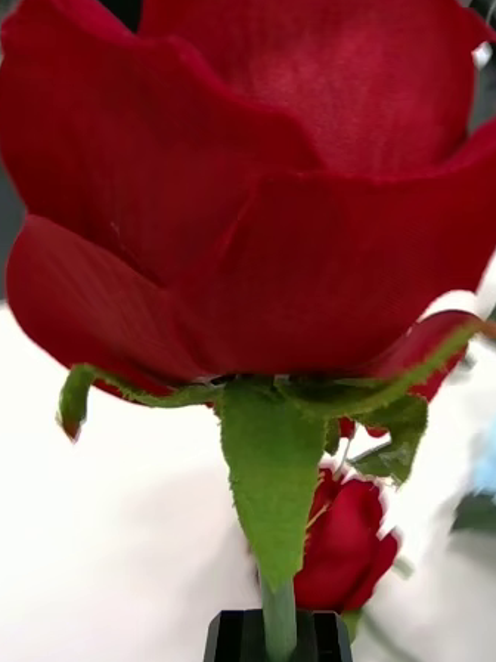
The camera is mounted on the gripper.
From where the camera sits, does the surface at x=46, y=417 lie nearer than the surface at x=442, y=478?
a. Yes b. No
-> a.
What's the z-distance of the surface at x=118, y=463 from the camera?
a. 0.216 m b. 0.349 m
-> b.
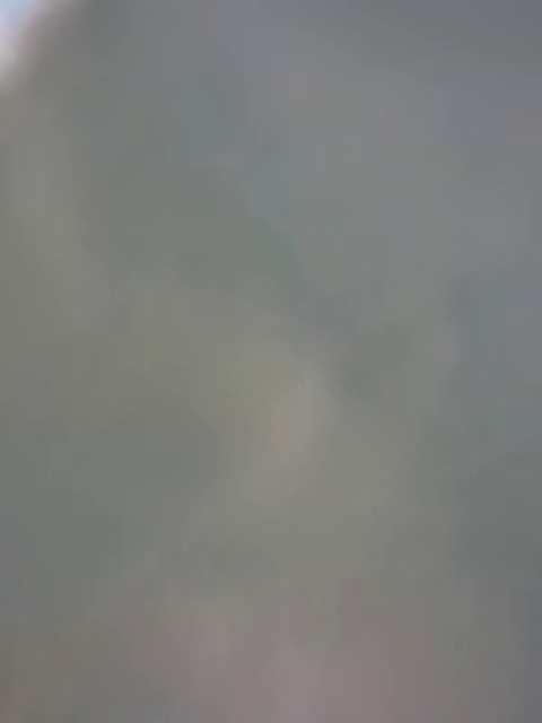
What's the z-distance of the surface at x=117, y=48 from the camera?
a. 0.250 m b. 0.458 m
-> a.
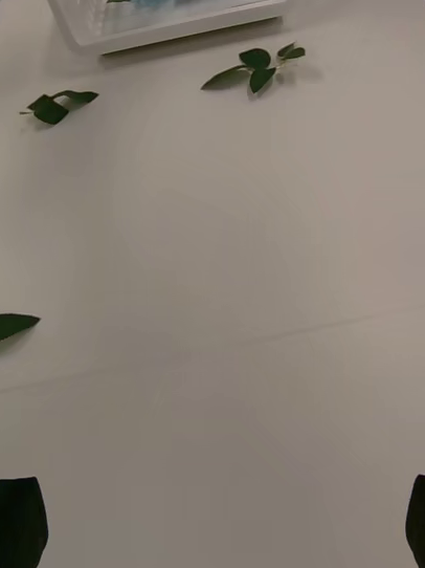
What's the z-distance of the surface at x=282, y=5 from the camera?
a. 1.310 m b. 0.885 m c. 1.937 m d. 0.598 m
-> d.
